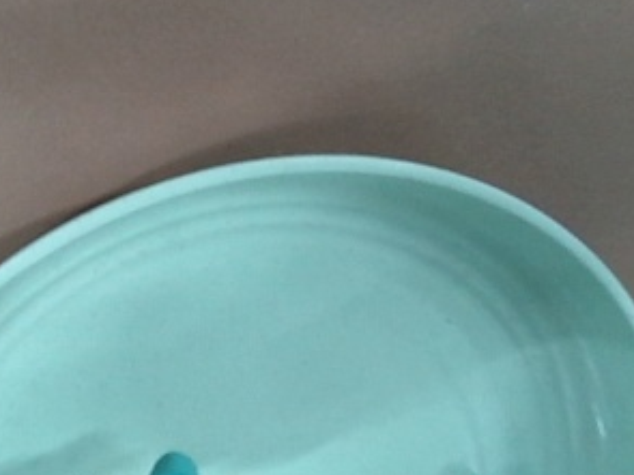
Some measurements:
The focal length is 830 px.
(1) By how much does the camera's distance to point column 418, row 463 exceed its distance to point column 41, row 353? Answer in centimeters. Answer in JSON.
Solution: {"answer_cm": 4.2}
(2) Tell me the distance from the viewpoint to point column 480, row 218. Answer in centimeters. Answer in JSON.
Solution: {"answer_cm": 17.8}
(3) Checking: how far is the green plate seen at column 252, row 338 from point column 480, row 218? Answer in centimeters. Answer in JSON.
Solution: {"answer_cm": 5.6}
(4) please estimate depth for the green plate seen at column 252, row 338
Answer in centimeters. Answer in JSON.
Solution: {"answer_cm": 18.7}
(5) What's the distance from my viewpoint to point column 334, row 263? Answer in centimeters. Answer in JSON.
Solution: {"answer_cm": 18.6}
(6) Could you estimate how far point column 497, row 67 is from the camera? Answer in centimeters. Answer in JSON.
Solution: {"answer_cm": 19.4}
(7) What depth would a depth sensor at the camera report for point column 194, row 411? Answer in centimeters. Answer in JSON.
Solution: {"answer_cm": 18.8}
